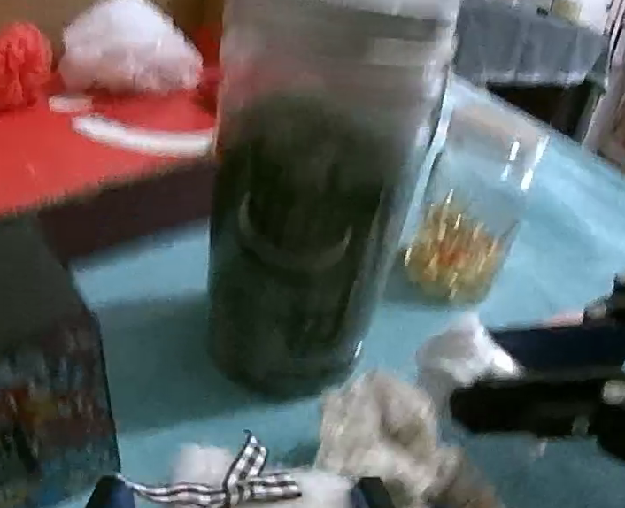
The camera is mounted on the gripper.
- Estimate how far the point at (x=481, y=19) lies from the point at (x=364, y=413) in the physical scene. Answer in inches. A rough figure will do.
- Roughly 44 in
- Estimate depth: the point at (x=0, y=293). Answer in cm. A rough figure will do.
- Roughly 10 cm
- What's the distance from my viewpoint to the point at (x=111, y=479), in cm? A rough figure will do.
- Roughly 10 cm
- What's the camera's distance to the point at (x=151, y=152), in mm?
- Roughly 291 mm
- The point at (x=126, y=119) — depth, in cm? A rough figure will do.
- Roughly 32 cm
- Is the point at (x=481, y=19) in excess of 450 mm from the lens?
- Yep
